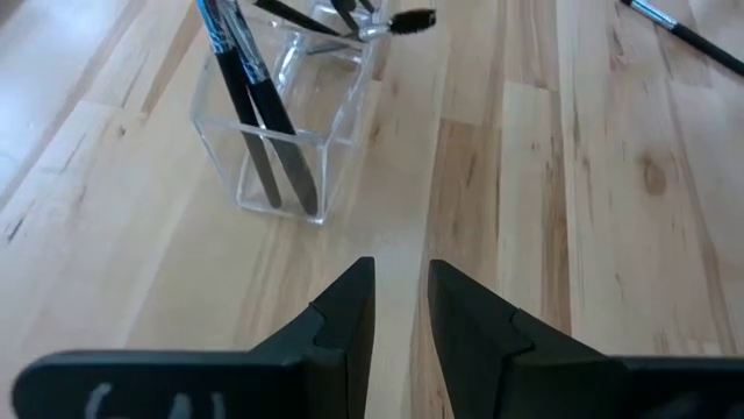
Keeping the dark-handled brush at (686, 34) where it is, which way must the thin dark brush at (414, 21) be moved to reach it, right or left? right
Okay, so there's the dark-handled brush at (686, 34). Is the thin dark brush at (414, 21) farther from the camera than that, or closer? closer
